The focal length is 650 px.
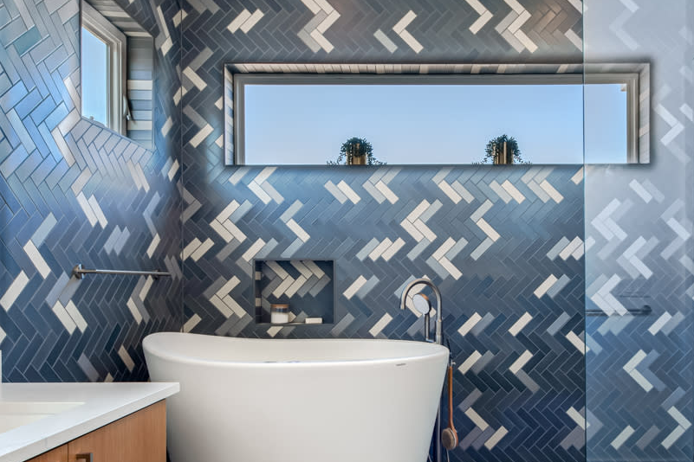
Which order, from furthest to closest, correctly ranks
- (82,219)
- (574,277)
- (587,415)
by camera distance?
(574,277)
(82,219)
(587,415)

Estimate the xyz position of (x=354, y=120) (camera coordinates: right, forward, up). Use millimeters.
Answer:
(56, 3651, 595)

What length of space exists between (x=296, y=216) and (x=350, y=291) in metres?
0.48

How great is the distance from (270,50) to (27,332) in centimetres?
195

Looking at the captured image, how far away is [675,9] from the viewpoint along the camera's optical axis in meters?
2.17

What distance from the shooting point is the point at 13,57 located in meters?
2.28

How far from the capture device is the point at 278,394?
7.36ft

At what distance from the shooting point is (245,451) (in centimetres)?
229

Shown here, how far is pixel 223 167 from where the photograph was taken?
11.7 ft

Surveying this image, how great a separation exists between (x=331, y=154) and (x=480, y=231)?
0.91 metres

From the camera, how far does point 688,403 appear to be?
6.78 ft

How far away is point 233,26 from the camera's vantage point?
3.61 metres

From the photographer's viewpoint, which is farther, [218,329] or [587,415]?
[218,329]

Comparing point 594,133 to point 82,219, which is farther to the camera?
point 82,219

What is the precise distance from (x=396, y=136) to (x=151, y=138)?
48.8 inches

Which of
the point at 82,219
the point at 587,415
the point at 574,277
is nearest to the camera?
the point at 587,415

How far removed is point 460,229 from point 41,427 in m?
2.38

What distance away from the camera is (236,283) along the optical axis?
3514 millimetres

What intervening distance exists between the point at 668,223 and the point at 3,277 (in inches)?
84.5

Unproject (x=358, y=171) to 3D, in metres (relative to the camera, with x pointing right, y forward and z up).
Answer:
(0.07, 3.51, 0.31)

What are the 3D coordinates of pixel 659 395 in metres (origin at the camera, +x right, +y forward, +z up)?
(1.06, 2.08, -0.56)

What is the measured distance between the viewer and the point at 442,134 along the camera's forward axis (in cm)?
358

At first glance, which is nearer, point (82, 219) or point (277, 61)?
point (82, 219)
